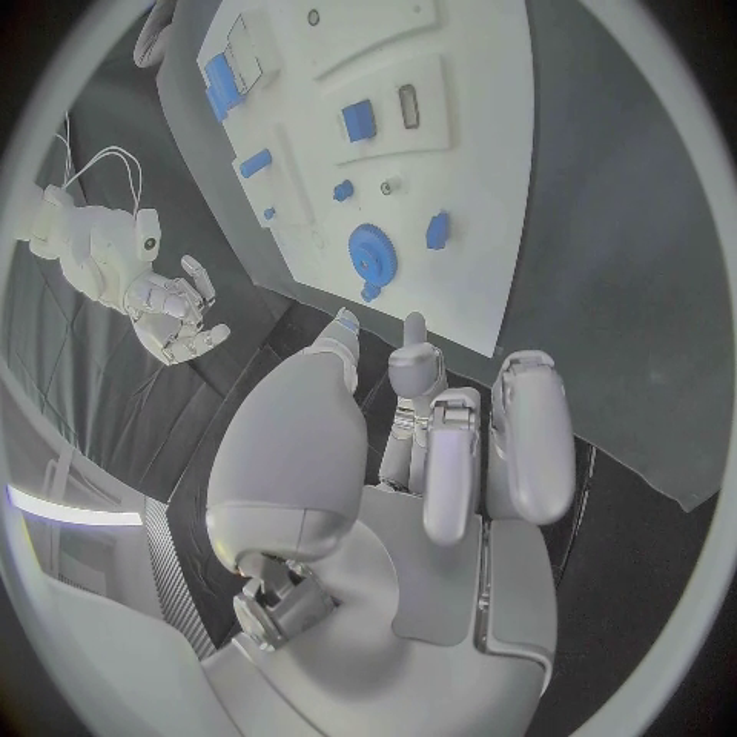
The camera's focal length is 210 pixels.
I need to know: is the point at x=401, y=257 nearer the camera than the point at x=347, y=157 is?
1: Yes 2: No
2
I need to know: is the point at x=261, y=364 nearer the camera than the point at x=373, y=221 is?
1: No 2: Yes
1
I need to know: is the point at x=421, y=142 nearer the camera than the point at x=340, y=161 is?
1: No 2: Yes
2
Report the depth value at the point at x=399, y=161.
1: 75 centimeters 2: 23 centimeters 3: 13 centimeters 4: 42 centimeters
3
